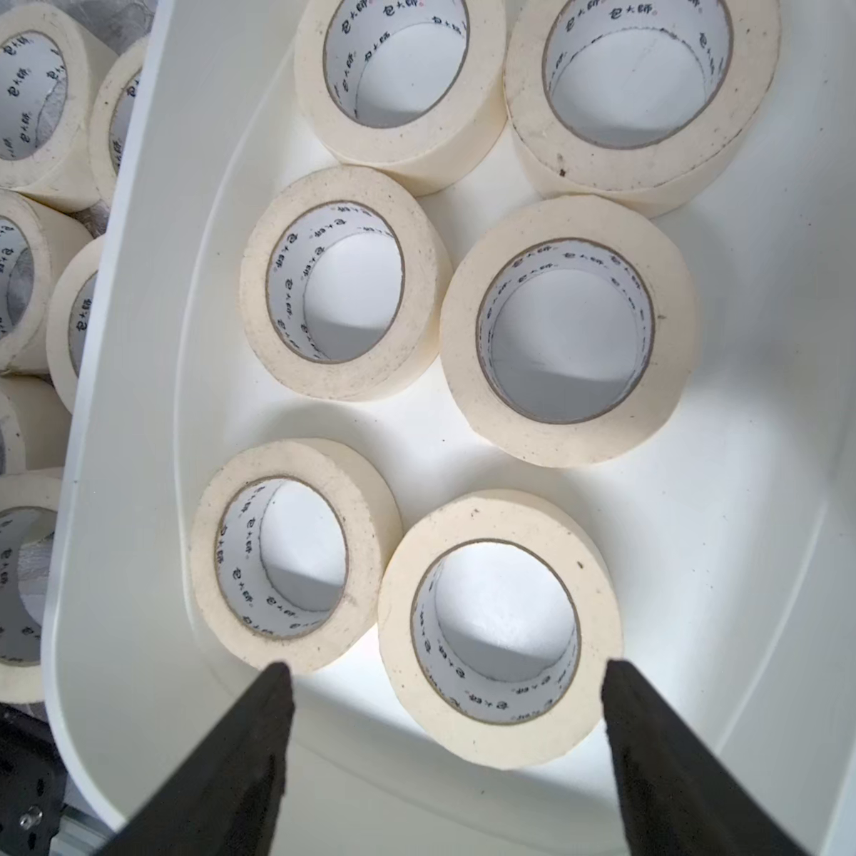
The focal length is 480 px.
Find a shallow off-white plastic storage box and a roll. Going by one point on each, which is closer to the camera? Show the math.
Shallow off-white plastic storage box: at (771, 524), depth ~ 22.1 cm
Roll: at (429, 150), depth ~ 24.4 cm
Depths: 22.1 < 24.4
Closer to the camera: shallow off-white plastic storage box
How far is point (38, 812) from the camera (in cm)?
32.2
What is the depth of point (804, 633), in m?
0.18
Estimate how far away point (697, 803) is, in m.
0.06
